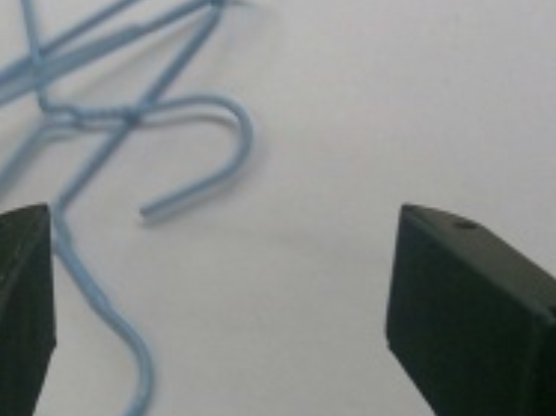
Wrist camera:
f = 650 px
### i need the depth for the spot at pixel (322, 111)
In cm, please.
27.8

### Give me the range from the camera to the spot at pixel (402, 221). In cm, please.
10.7

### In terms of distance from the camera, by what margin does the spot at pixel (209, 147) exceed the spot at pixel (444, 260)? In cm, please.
18.0

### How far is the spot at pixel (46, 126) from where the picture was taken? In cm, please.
29.1

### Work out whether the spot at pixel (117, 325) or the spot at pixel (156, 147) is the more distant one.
spot at pixel (156, 147)

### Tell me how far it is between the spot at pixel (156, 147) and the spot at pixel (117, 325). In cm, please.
8.5

